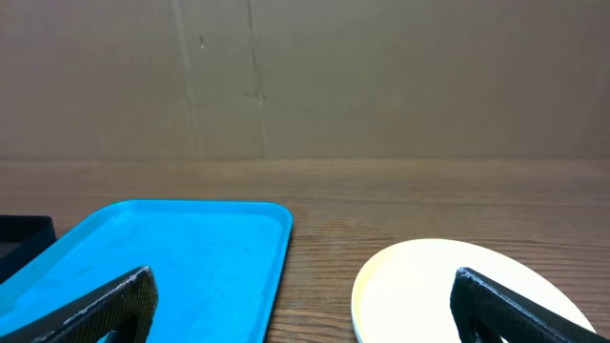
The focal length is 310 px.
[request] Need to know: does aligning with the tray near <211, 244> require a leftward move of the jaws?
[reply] Yes.
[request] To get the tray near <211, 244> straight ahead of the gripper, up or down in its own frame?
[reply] down
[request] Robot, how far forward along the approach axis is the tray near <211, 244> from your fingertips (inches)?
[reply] 9.8
